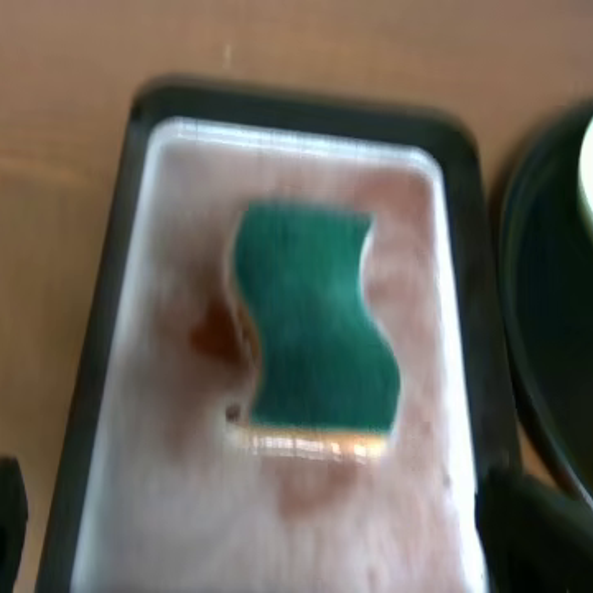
Q: Which way, and how far, should the hand shift sideways to be centered on the teal sponge? Round it.
A: Right by 3 cm.
Q: How far must the end effector move forward until its tips are level with the teal sponge? Round it.
A: Approximately 15 cm.
Q: how much further forward from fingertips to the grey metal tray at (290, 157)
Round it.
A: Approximately 25 cm.
Q: How far sideways must you move the gripper to be aligned with the grey metal tray? Round it.
A: Right by 2 cm.
